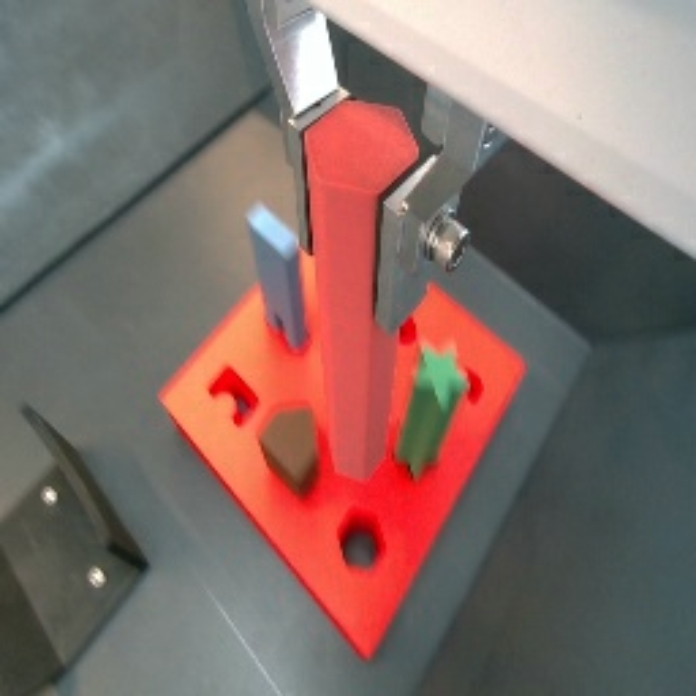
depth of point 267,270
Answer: 33.0 centimetres
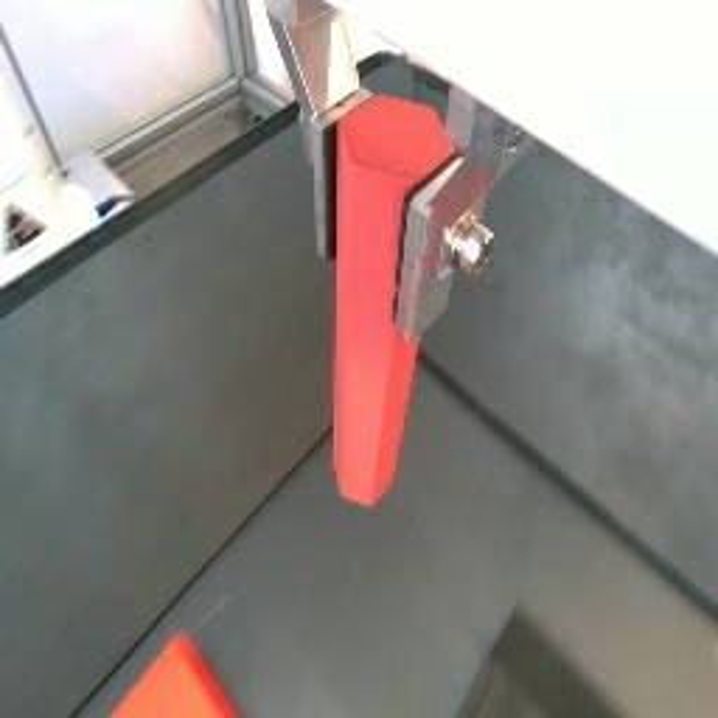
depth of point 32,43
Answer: 69.5 centimetres
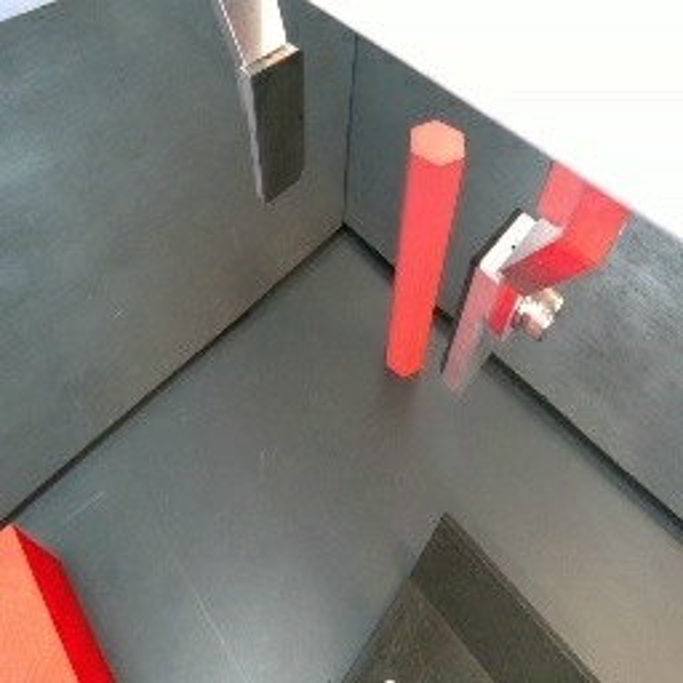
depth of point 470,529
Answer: 28.2 centimetres
